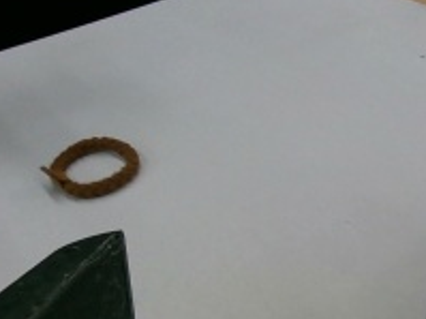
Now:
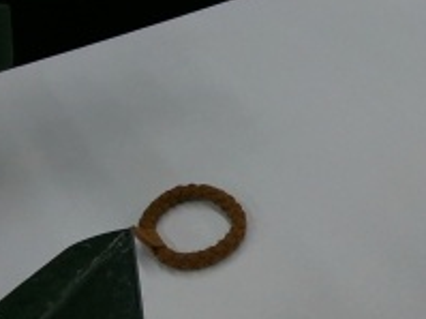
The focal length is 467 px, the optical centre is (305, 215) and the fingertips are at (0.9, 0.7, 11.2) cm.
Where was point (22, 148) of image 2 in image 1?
out of view
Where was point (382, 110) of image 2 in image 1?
[258, 78]
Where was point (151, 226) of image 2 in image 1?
[61, 169]
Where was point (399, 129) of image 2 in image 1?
[271, 90]
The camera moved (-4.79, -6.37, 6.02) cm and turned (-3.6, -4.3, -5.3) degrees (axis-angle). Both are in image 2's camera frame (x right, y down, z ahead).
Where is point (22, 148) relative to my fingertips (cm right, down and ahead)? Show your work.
In image 1: out of view, so can't triangulate
Depth: about 28.3 cm
Right of the camera: about -17.3 cm
Down from the camera: about -4.1 cm
From the fingertips = (right, down, depth) - fingertips = (-17.3, -4.1, 28.3) - (0.9, 0.7, 11.2) = (-18.2, -4.8, 17.1) cm
Would the fingertips close on that exact spot? no
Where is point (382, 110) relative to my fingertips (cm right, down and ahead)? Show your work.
In image 1: (258, 78)
Lens distortion: small
With the camera's turn undone = (258, 78) rotated by (3.6, 4.3, 5.3) degrees = (307, 44)
Disparity in x = 307 - 382 = -75 px
Pixels from centre = 307 - 305 = 2 px
Depth = (focal length * move right - pixels from centre * move ahead) / disparity = (467 * (-4.79) - 2 * 6.02) / (-75) = (-2236.93 - 12.04) / (-75) = -2248.97 / (-75) = 30.0 cm
Right of the camera = (x - centre x) * depth / focal length = (382 - 305) * 30.0 / 467 = 4.9 cm
Down from the camera = (y - centre y) * depth / focal length = (110 - 215) * 30.0 / 467 = -6.7 cm
From the fingertips = (right, down, depth) - fingertips = (4.9, -6.7, 30.0) - (0.9, 0.7, 11.2) = (4.0, -7.4, 18.8) cm
Would the fingertips close on that exact spot? no
